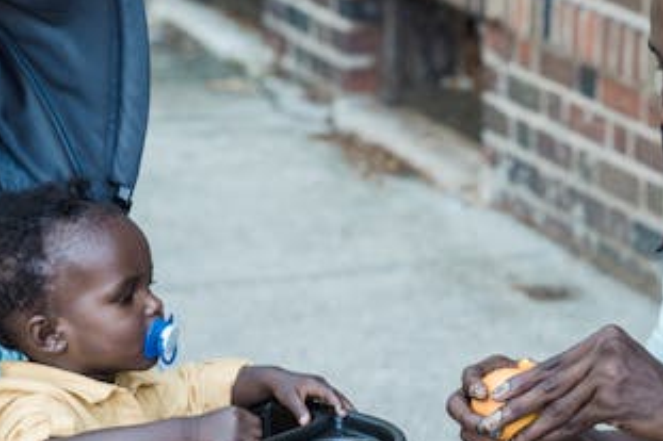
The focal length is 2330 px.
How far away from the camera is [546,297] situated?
225 inches

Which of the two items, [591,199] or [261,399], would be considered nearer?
[261,399]

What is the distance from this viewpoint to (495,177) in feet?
21.1

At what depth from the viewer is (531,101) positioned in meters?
6.18

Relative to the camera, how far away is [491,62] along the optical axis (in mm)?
6363

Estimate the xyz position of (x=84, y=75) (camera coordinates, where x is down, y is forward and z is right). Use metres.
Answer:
(-0.22, 3.62, -0.38)

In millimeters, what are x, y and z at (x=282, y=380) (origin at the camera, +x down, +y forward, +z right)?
(219, 3194, -67)

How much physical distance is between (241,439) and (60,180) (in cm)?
80

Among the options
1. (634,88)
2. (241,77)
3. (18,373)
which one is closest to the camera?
(18,373)

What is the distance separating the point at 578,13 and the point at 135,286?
2.78 meters

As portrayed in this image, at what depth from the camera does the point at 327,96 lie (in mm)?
7398

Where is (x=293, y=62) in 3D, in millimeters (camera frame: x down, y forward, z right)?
(-520, 7679, -126)

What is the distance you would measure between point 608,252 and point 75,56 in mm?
2522

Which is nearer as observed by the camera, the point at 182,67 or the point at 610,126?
the point at 610,126

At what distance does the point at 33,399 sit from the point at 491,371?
0.63 metres

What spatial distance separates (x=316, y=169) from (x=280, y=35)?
3.53ft

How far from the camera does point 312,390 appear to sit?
316cm

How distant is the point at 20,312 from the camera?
126 inches

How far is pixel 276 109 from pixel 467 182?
1.10 meters

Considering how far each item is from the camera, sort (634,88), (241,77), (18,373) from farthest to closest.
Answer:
(241,77)
(634,88)
(18,373)

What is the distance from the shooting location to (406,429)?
16.3ft

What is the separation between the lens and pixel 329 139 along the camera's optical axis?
712cm

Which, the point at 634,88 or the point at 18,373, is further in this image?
the point at 634,88
